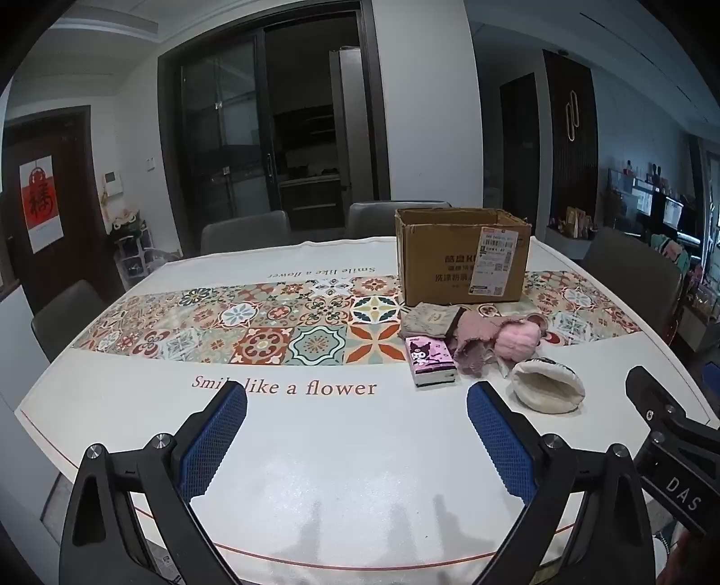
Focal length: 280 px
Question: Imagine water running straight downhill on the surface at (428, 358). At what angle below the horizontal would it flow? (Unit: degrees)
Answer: Roughly 1°

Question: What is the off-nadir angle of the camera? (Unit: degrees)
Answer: Roughly 62°

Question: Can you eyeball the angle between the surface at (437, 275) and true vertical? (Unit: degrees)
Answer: Roughly 1°

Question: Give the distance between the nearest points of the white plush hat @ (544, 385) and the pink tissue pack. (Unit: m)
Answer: Roughly 0.066 m

